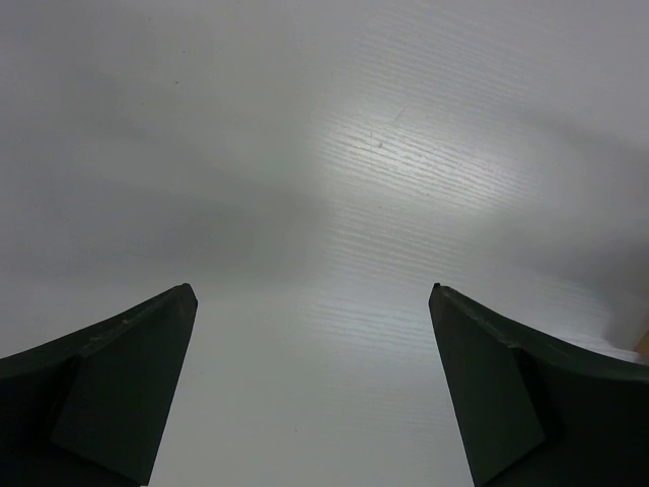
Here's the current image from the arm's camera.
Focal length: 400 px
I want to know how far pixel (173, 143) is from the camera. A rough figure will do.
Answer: 9 inches
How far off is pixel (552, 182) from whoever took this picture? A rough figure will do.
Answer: 10 inches
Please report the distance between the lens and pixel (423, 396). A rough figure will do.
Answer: 12 inches
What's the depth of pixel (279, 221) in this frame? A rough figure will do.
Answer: 10 inches
